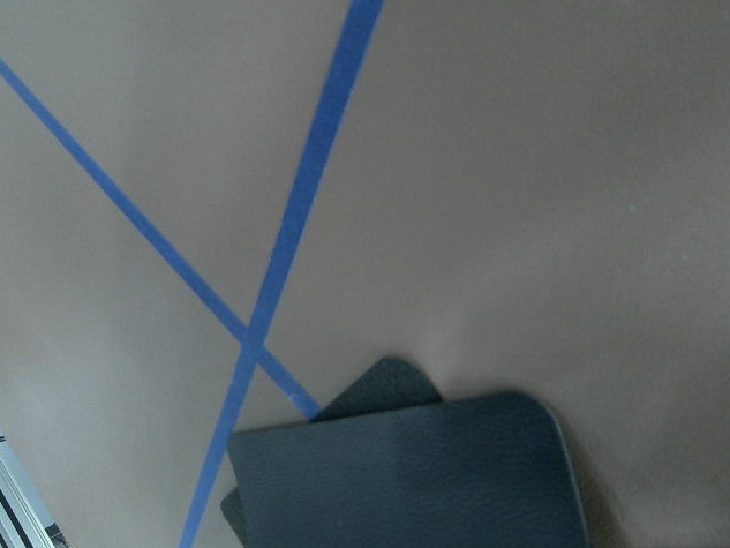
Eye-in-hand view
distance between the black mat at [412, 470] and the point at [217, 147] = 0.138 meters
the point at [164, 19] camera range = 0.205 meters
the black mat at [412, 470] distance from viewpoint = 0.177 meters
farther from lens, the point at [32, 268] or the point at [217, 147] = The point at [32, 268]
the point at [66, 345] ↔ the point at [164, 19] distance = 0.262 meters
the point at [66, 345] vs the point at [694, 248] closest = The point at [694, 248]
